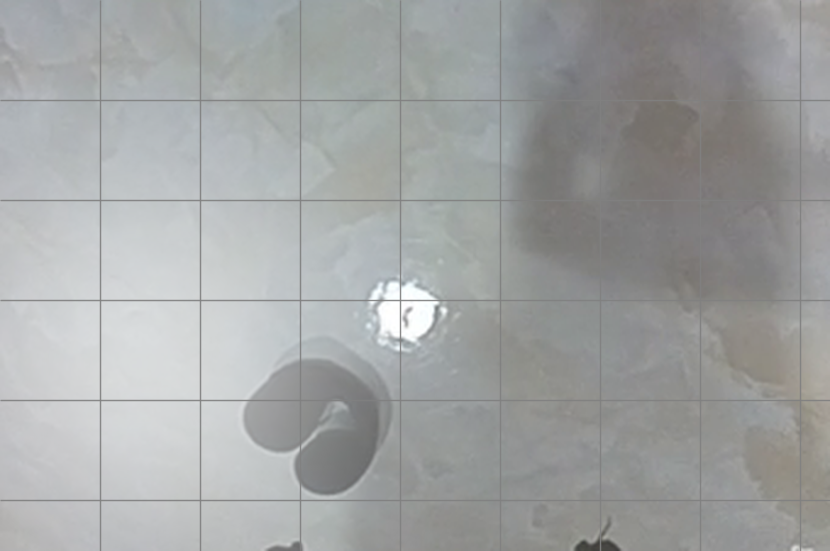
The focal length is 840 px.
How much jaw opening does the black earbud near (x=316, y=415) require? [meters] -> 0.025 m
